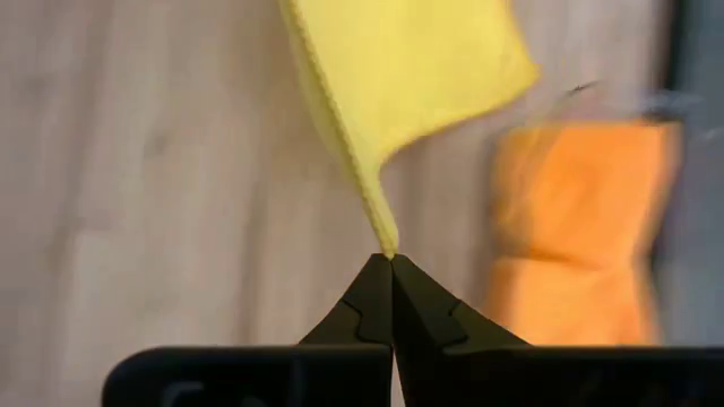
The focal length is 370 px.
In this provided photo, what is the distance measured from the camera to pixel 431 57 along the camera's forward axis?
336 millimetres

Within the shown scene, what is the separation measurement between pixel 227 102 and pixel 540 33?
31.2 centimetres

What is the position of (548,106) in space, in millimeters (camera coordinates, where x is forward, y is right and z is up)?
(374, 194, 101)

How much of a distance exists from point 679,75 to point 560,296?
0.988ft

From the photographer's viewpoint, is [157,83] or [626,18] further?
[626,18]

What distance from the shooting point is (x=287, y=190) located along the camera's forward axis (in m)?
0.318

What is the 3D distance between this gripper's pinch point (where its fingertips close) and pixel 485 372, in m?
0.065

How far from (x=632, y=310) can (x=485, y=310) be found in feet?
0.447

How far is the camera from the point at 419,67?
334 mm

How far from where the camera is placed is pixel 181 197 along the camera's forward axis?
0.299 m

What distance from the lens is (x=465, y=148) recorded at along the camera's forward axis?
0.355 m

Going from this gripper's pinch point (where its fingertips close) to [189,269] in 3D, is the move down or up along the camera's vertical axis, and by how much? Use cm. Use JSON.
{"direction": "down", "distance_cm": 3.4}

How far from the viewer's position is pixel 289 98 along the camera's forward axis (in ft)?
1.039

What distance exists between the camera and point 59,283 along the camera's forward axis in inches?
11.04

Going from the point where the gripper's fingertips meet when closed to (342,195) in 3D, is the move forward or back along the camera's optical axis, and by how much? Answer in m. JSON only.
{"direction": "forward", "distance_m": 0.220}

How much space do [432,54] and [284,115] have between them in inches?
5.77

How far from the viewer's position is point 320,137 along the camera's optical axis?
0.324 meters

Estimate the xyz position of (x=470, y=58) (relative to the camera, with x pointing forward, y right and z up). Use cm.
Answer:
(34.6, 10.5, 13.9)

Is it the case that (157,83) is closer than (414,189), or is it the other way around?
(157,83)

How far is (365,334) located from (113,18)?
0.339 meters

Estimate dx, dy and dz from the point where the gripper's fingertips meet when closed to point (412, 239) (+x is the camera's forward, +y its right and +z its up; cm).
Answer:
(23.6, 4.0, -1.3)

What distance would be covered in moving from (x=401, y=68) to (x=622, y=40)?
259 mm

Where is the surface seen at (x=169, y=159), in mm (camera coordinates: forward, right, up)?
(296, -154, 37)

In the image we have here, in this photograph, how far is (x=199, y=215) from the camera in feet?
0.993

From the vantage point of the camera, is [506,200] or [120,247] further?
[506,200]
